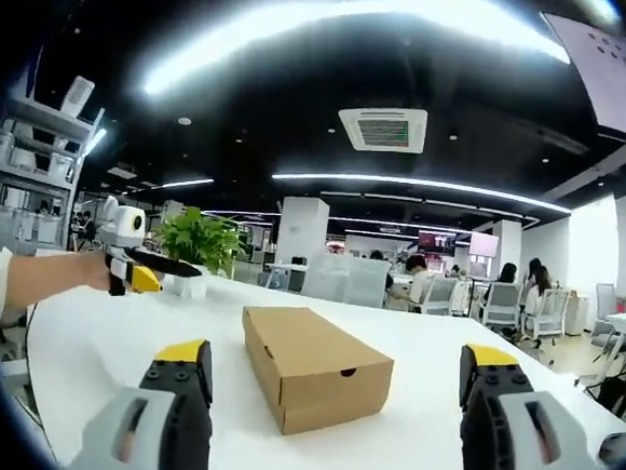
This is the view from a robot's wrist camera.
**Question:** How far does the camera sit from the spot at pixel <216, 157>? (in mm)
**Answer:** Somewhere near 3753 mm.

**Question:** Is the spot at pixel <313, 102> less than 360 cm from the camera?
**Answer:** Yes

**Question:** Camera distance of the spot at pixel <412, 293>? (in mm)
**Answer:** The spot at pixel <412, 293> sits about 2342 mm away.

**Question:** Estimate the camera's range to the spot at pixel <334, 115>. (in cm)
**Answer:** Maybe 245.9 cm.

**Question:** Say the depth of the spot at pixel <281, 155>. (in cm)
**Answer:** Estimated at 358.8 cm.

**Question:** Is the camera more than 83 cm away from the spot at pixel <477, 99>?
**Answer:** Yes

